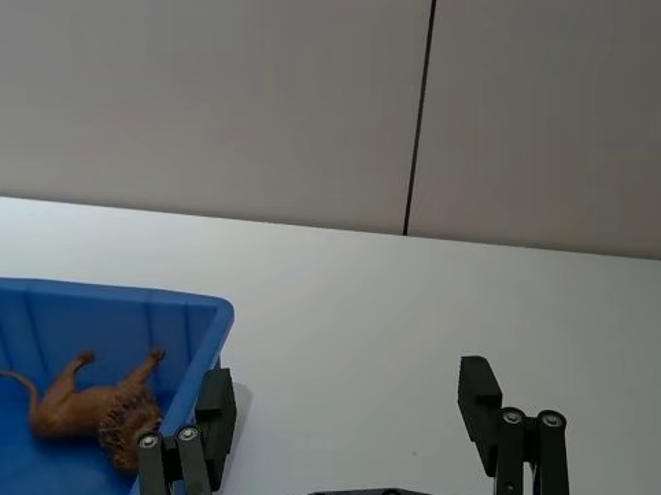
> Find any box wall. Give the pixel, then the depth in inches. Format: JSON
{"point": [102, 309], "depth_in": 12.7}
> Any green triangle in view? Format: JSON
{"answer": false}
